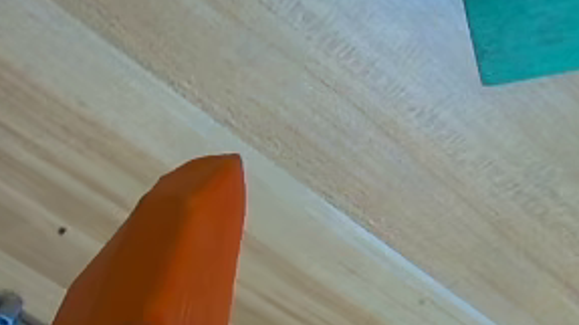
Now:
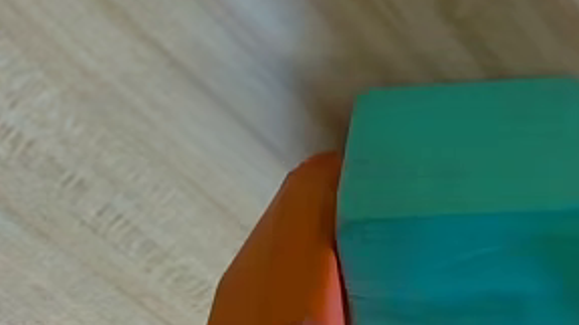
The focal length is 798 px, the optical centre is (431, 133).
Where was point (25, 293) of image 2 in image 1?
[219, 67]
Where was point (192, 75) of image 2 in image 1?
out of view
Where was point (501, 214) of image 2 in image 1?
out of view
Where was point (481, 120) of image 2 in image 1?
out of view
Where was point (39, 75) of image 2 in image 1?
out of view
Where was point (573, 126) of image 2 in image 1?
out of view
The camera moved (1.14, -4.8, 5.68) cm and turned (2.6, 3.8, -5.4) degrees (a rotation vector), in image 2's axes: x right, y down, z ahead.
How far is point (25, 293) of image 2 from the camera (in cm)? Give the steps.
Same point in image 1: (219, 67)
Lens distortion: small
Corrected for the turn = (219, 67) rotated by (-2.6, -3.8, 5.4) degrees = (168, 80)
Disparity in y = 80 - 293 = -213 px
Pixels from centre = 80 - 133 = -53 px
Depth = (focal length * move down - pixels from centre * move ahead) / disparity = (798 * (-4.8) - (-53) * 5.68) / (-213) = (-3830.4 - (-301.04)) / (-213) = -3529.36 / (-213) = 16.6 cm
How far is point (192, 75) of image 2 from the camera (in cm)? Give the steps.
Same point in image 1: out of view, so can't triangulate
Depth by eye ≈ 14.0 cm
